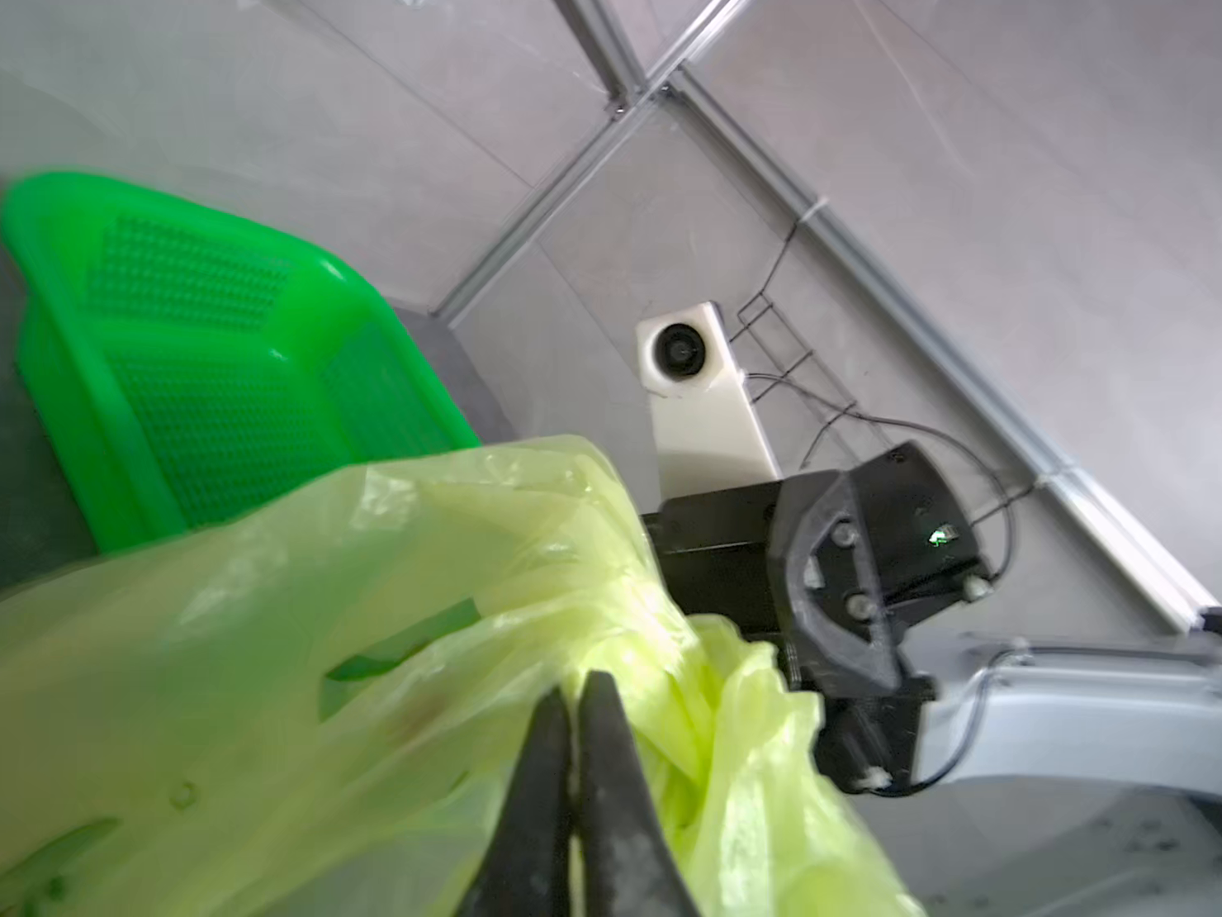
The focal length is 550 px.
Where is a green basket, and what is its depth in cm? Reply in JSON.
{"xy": [224, 368], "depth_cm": 44.1}
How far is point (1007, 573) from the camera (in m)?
0.624
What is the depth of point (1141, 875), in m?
0.296
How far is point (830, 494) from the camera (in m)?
0.167
